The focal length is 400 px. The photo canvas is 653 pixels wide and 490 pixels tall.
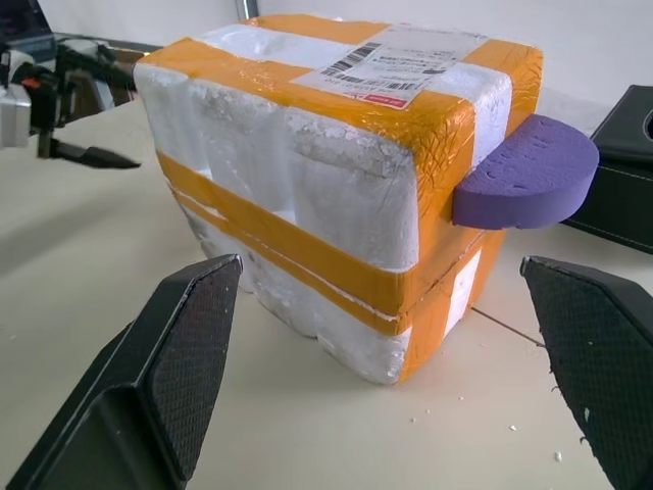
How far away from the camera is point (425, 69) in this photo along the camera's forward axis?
7.65 inches

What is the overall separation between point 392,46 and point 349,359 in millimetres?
211

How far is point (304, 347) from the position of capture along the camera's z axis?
329mm

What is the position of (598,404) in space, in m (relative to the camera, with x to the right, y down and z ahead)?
(0.050, 0.029, 0.073)

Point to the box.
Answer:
(337,173)

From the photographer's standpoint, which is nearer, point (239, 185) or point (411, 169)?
point (411, 169)

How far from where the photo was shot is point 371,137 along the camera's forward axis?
151mm

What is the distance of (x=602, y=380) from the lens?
72 mm

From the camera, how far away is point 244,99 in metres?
0.197

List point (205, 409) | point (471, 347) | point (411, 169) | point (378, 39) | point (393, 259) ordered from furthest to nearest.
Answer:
point (471, 347), point (378, 39), point (393, 259), point (411, 169), point (205, 409)

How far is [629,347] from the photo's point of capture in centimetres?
6.6

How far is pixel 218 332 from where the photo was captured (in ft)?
0.279

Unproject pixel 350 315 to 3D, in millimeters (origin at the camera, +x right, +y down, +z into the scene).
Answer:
(16, 44, 246)

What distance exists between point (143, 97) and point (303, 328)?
0.675ft

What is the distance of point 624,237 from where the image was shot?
1.272 ft

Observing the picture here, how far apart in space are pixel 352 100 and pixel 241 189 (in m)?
0.099

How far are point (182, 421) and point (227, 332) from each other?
0.026 m

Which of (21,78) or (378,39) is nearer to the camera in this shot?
(378,39)
